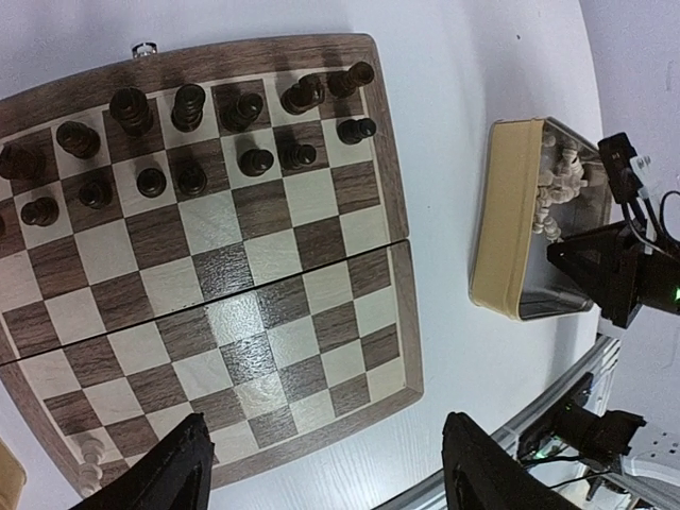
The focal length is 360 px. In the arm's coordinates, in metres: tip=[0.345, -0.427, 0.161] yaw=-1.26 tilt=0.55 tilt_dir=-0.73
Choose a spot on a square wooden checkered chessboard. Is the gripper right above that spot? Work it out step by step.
Square wooden checkered chessboard: at (244, 287)
Going straight down, the gripper lands at: (228, 307)
Error right in the image ~ 0.010 m
Error up in the image ~ 0.011 m
Image right, in the arm's axes = (cos(yaw), sin(yaw)) = (cos(-1.26), sin(-1.26)) = (0.306, -0.952)
Image up, in the arm's axes = (-sin(yaw), cos(yaw)) = (0.952, 0.306)
Move = error right * image right + error up * image up = 0.010 * (0.306, -0.952) + 0.011 * (0.952, 0.306) = (0.014, -0.006) m
Goal = tip + move = (0.345, -0.427) + (0.014, -0.006) = (0.359, -0.433) m
Distance to move = sqrt(0.014**2 + (-0.006)**2) = 0.015 m
Lined up (within 0.02 m)? 0.015 < 0.02, so yes
